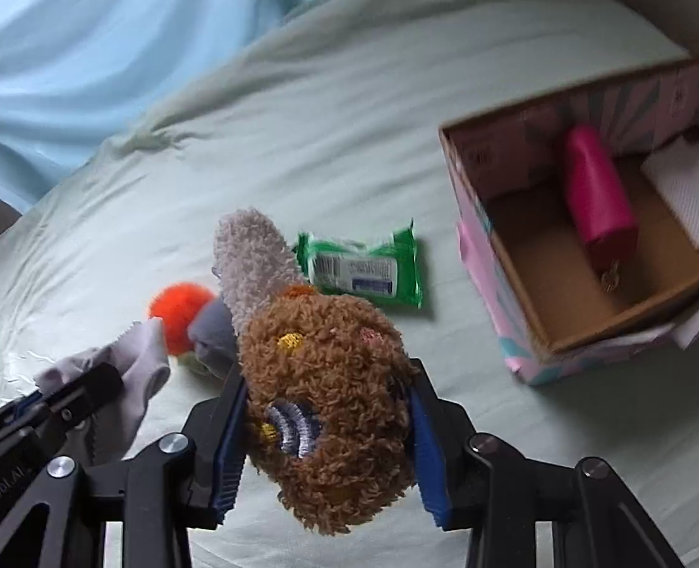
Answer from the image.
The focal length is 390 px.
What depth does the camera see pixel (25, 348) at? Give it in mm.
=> 495 millimeters
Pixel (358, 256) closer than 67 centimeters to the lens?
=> yes
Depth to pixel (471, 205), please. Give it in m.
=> 0.229 meters
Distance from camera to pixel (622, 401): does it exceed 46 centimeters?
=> no
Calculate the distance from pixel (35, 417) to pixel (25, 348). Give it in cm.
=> 59.1 centimeters
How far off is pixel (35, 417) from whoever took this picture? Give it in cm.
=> 10.7 centimeters
